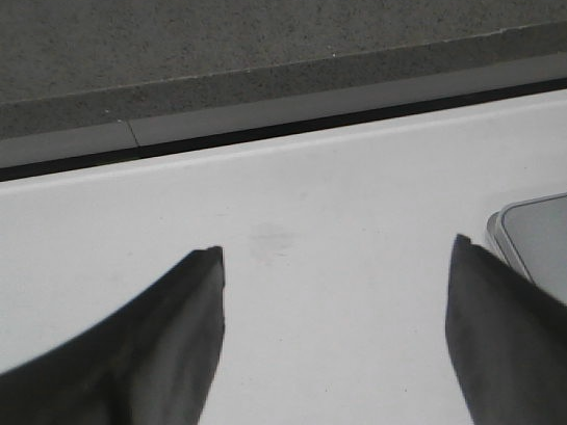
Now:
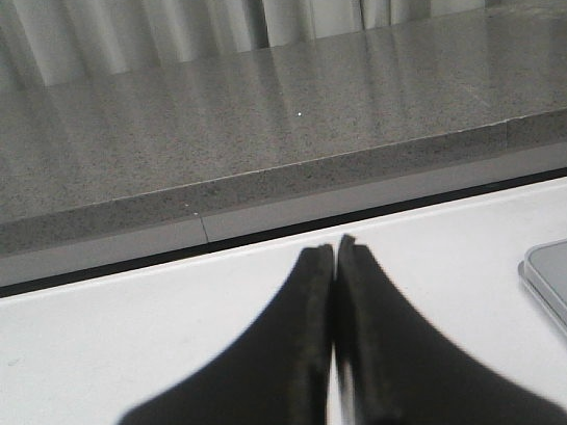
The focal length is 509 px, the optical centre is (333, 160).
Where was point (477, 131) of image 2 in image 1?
[466, 42]
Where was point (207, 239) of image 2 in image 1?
[137, 143]
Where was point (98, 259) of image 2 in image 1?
[4, 162]
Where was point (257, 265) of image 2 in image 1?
[197, 182]
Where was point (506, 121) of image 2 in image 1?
[502, 31]
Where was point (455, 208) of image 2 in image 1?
[425, 124]
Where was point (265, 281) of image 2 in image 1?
[206, 205]
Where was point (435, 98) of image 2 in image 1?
out of view
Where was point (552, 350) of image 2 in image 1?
hidden
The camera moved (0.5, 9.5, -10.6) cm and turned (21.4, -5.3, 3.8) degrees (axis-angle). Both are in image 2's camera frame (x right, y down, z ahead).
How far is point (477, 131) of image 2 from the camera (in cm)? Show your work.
In image 1: (466, 42)
Lens distortion: small
With the camera's turn undone = (466, 42) rotated by (-21.4, 5.3, -3.8) degrees = (513, 224)
Shift in y = 224 − 131 = 93 px
Pixels from centre = 224 − 160 = 64 px
Depth = (focal length × move down − pixels from centre × move ahead) ÷ shift = (509 × 9.5 − 64 × (-10.6)) ÷ 93 = (4835.5 − (-678.4)) ÷ 93 = 5513.9 ÷ 93 = 59.3 cm
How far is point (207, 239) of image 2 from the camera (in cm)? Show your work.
In image 1: (137, 143)
Lens distortion: small
With the camera's turn undone = (137, 143) rotated by (-21.4, 5.3, -3.8) degrees = (185, 350)
Shift in y = 350 − 239 = 111 px
Pixels from centre = 350 − 160 = 190 px
Depth = (focal length × move down − pixels from centre × move ahead) ÷ shift = (509 × 9.5 − 190 × (-10.6)) ÷ 111 = (4835.5 − (-2014)) ÷ 111 = 6849.5 ÷ 111 = 61.7 cm
